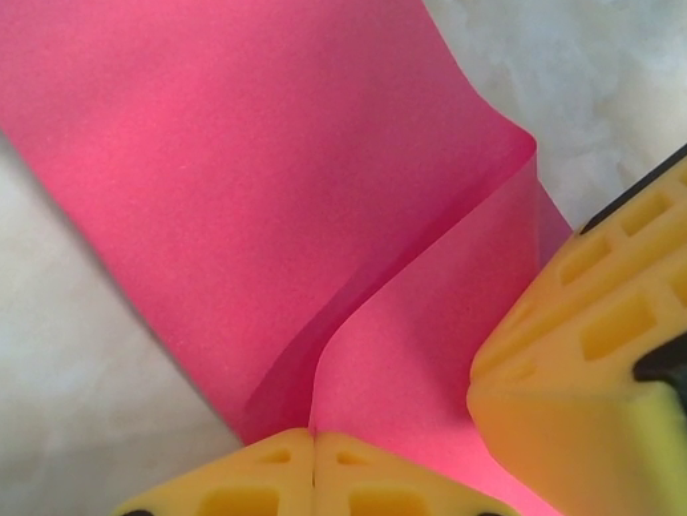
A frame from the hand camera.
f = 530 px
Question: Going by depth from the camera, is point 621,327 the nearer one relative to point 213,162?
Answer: Yep

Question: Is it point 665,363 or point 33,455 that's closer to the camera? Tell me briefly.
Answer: The closer one is point 665,363.

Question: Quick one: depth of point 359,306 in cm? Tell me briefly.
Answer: Roughly 10.6 cm.

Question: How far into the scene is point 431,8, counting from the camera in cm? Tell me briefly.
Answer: Estimated at 13.1 cm.

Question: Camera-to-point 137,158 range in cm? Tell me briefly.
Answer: 9.2 cm or so.

